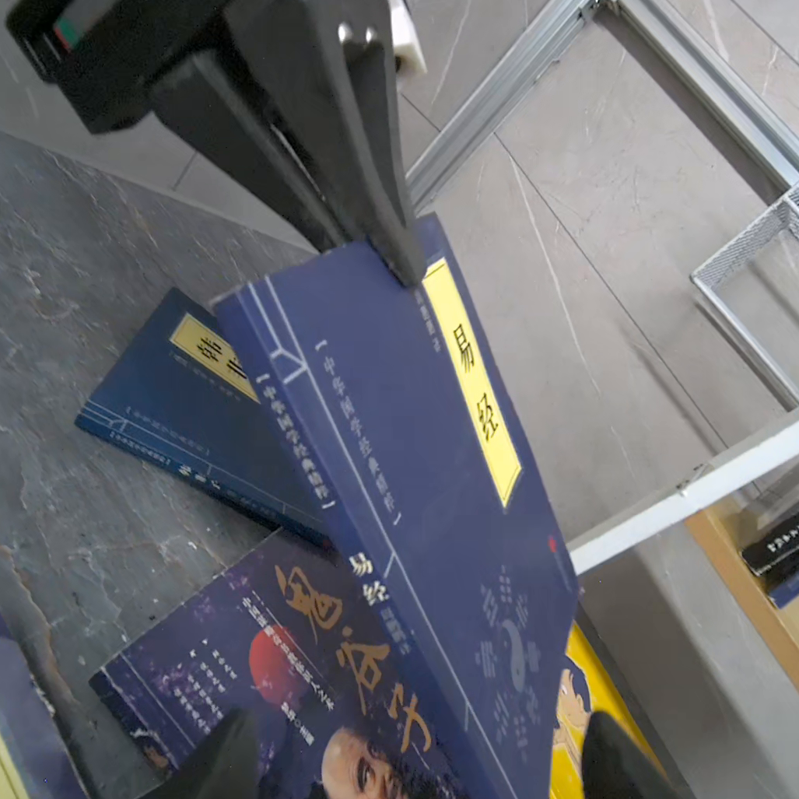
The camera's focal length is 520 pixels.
**Question:** With this view, which vertical direction should the gripper go to line up with the navy book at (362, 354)?
**Answer:** up

**Question:** State whether the navy book appears to the left or right of the gripper in the photo.
**Answer:** left

**Question:** So if the arm pushes the gripper 4 centimetres forward, do the fingertips end up past the navy book or not? (Y/N)
**Answer:** N

